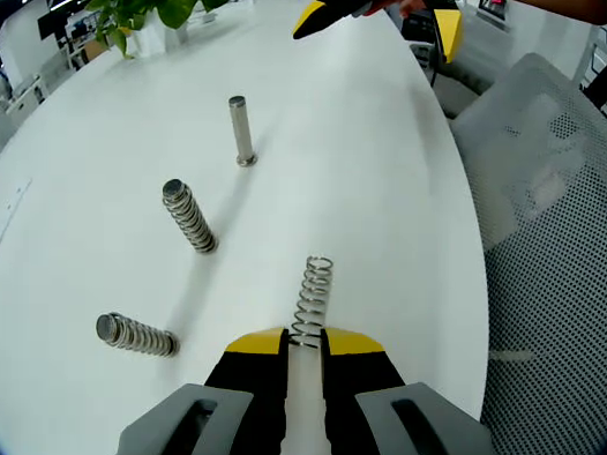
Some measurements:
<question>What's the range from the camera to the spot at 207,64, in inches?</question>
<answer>Maybe 12.5 in.</answer>
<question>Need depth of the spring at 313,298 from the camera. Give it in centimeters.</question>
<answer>About 13.9 cm from the camera.</answer>
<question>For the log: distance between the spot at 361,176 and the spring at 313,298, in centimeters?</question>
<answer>~10.6 cm</answer>
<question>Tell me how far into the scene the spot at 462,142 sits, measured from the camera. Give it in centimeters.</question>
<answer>23.2 cm, roughly.</answer>
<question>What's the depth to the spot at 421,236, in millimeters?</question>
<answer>165 mm.</answer>
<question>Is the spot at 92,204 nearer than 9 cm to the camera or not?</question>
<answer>No.</answer>
